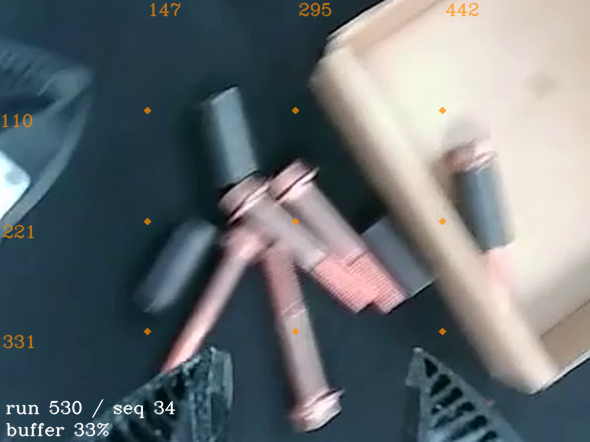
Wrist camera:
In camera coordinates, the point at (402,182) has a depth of 10.7 inches.
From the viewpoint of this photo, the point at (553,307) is 12.2 inches away.
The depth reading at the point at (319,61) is 12.0 inches.
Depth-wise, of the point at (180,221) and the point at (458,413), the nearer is the point at (458,413).
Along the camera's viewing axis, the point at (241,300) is 11.6 inches out.
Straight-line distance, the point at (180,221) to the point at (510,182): 5.7 inches.
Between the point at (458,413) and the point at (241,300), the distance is 7.6 inches.
